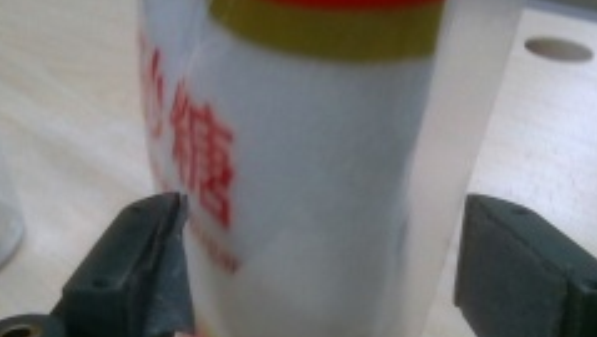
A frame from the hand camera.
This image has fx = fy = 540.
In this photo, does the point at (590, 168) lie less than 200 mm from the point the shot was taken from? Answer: Nope
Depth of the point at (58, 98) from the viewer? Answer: Approx. 339 mm
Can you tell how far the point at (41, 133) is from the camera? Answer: Approx. 305 mm
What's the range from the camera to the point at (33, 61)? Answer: Approx. 383 mm
